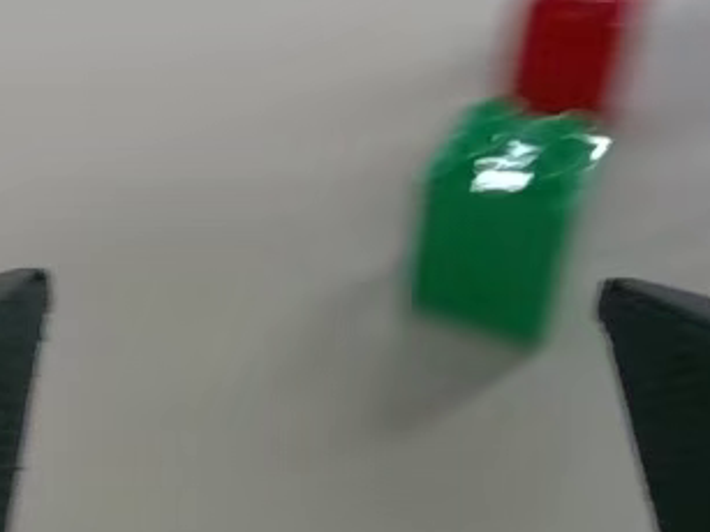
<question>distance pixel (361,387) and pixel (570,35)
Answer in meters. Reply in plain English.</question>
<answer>The distance from pixel (361,387) to pixel (570,35) is 0.136 meters.</answer>
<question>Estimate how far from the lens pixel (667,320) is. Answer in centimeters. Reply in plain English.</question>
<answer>Seen from the camera, pixel (667,320) lies at a depth of 9.1 centimeters.</answer>
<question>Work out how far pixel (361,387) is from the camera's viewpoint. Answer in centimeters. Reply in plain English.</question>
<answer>Measured from the camera, pixel (361,387) is 18.8 centimeters away.</answer>
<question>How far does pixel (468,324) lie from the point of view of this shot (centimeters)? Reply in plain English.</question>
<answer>Seen from the camera, pixel (468,324) lies at a depth of 20.5 centimeters.</answer>
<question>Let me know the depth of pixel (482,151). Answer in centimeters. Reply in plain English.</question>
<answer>Relative to the camera, pixel (482,151) sits at a depth of 20.2 centimeters.</answer>
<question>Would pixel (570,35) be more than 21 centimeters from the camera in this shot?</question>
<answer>Yep</answer>
